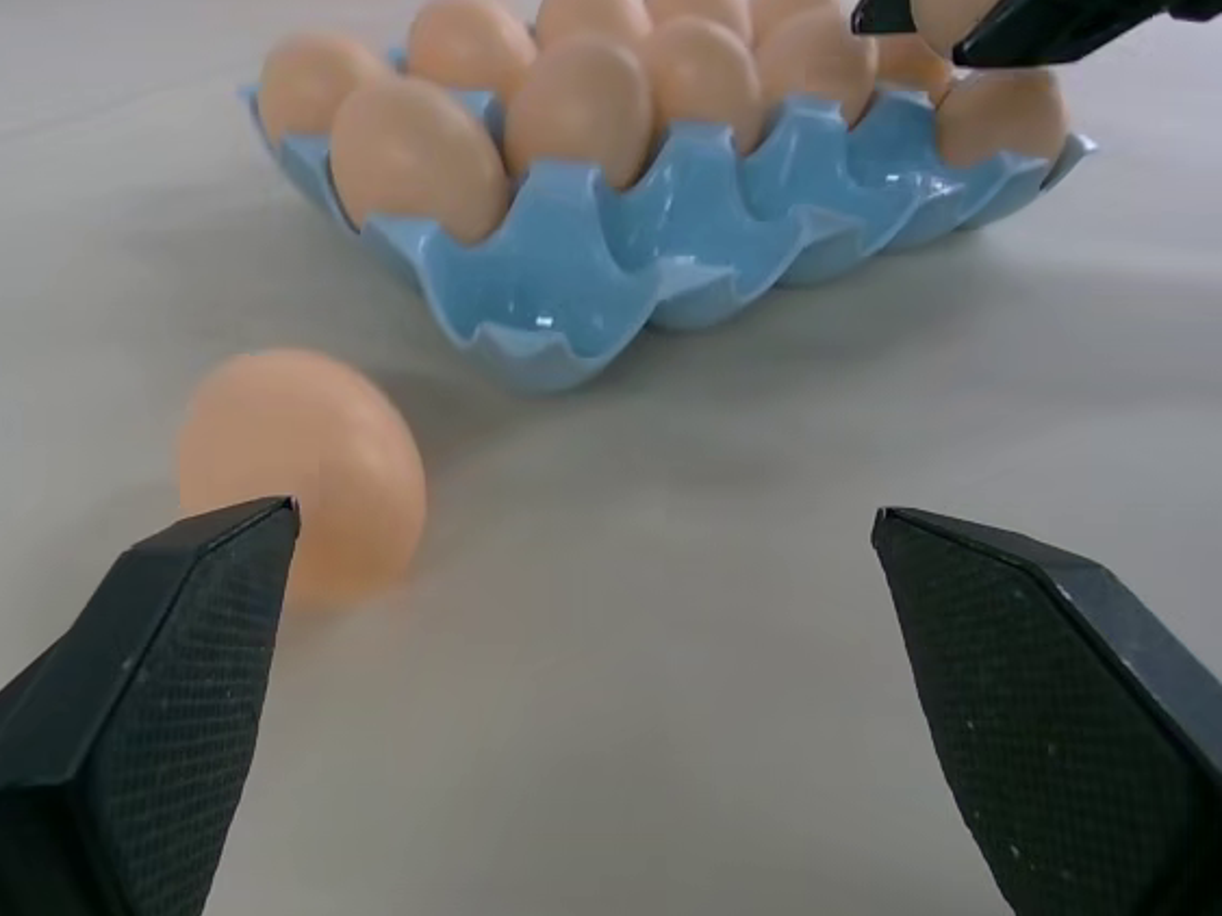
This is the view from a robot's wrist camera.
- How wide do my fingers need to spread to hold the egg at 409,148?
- About 4.1 centimeters.
